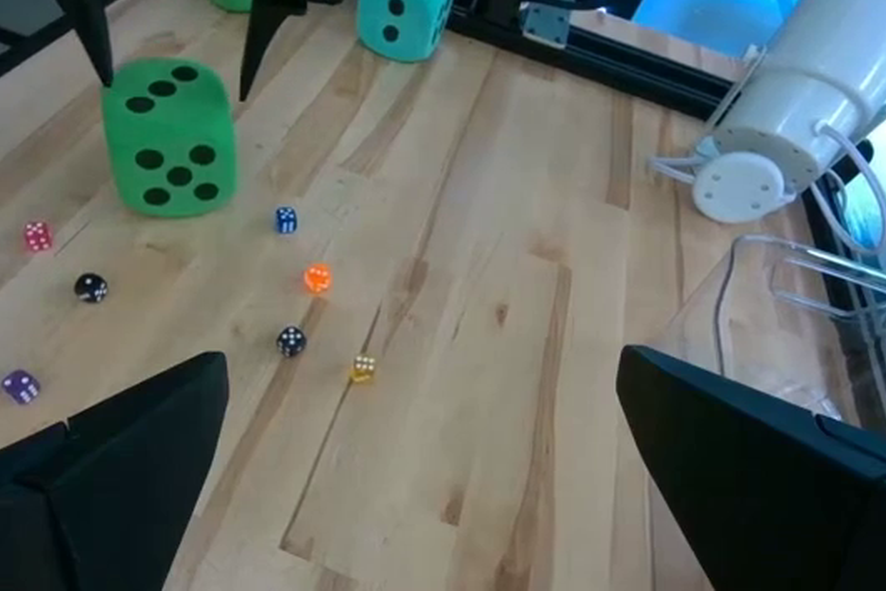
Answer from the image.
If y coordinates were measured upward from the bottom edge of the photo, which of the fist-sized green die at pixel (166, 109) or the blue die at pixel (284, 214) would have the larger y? the fist-sized green die
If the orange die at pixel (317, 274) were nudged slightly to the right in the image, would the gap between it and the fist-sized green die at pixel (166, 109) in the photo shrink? no
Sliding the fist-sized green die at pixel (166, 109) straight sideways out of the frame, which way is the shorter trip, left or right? left
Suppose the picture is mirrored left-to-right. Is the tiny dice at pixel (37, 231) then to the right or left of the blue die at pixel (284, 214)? right
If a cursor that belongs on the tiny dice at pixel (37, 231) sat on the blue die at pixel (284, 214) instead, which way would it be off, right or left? right
